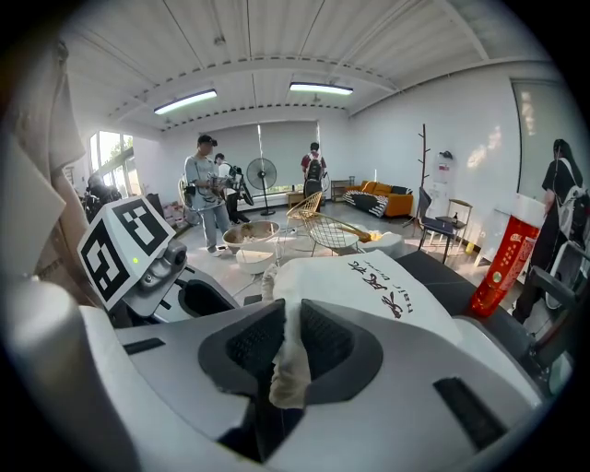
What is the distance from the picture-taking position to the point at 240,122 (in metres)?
3.073

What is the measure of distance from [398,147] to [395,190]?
3.060 ft

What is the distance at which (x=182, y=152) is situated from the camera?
299.2cm

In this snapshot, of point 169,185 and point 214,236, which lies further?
point 169,185

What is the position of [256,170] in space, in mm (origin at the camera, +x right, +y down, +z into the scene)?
(-1035, -1732, 3548)

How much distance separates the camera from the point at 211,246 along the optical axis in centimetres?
185.9

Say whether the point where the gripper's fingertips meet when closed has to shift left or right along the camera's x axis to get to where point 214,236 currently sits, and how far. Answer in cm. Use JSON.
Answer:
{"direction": "left", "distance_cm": 114.9}

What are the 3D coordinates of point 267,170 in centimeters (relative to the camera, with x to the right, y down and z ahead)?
(-74.2, -175.5, 362.9)

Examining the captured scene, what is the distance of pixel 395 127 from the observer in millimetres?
2172

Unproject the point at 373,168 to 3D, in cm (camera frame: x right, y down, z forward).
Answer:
(206.2, -169.8, 315.1)

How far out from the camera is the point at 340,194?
13.469ft

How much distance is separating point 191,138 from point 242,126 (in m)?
1.519

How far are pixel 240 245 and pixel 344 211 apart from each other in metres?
2.658

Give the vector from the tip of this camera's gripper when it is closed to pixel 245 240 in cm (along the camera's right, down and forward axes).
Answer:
(-41.7, 0.6, 106.1)

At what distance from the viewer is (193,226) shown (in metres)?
3.276

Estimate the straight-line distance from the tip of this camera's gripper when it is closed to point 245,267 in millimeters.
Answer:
1389

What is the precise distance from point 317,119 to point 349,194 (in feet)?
7.959

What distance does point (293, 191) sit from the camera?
160.75 inches

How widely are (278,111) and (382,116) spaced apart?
267.8 centimetres

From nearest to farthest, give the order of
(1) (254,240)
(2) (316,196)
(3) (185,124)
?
(1) (254,240) → (2) (316,196) → (3) (185,124)

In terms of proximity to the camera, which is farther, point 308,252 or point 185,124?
point 185,124

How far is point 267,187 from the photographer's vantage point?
382.0cm

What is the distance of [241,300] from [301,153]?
13.186 ft

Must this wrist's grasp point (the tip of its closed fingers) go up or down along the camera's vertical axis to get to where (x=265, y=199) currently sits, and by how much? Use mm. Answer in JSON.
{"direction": "up", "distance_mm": 1035}

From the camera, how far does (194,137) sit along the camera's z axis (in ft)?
9.674

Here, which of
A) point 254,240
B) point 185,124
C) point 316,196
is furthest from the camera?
point 185,124

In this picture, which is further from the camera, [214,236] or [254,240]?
[214,236]
